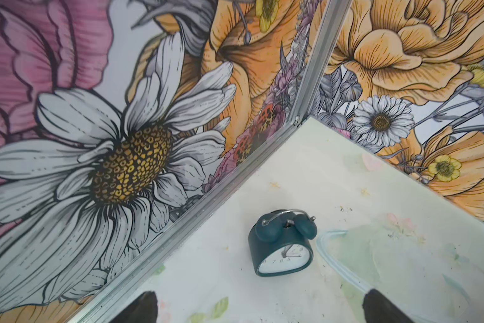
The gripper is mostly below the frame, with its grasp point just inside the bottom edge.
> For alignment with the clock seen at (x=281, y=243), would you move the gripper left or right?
Right!
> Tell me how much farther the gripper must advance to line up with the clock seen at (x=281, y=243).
Looks like 15.6 cm.
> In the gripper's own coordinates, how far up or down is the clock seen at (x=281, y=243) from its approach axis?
Go 10.4 cm down.
